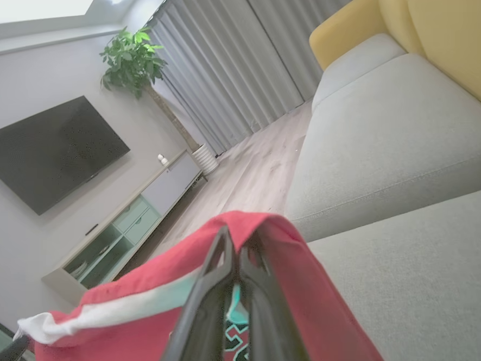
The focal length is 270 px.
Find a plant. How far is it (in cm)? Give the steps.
Pixel: (128, 54)
Edge pixels: (104, 86), (152, 45)
Apparent size = sqrt((152 - 104)^2 + (86 - 45)^2) = 63 px
Actual size ≈ 78.6 cm
Depth = focal length * actual size / apparent size = 270 * 78.6 / 63 = 336.9 cm
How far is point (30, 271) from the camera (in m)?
2.055
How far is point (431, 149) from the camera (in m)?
0.597
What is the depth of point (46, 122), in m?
2.459
